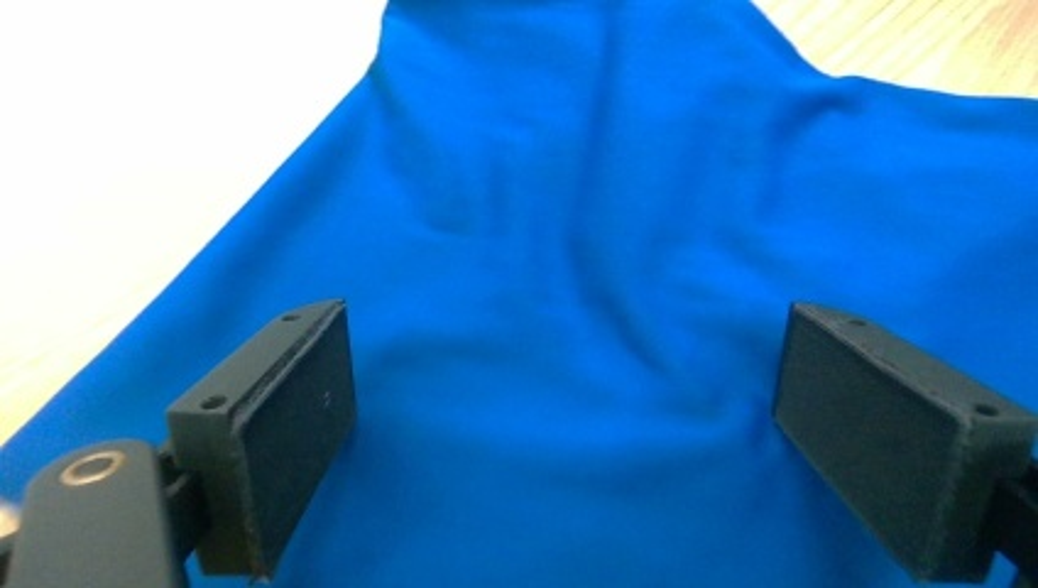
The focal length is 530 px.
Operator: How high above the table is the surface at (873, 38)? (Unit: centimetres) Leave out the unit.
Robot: 0.0
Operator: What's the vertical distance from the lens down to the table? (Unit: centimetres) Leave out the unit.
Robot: 10.7
